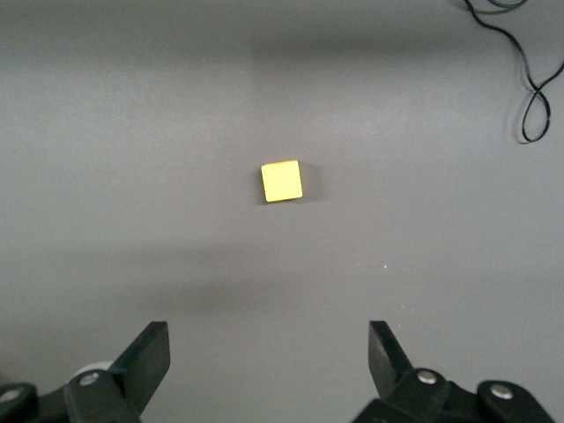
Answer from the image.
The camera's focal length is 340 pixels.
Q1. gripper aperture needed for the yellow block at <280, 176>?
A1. 51 millimetres.

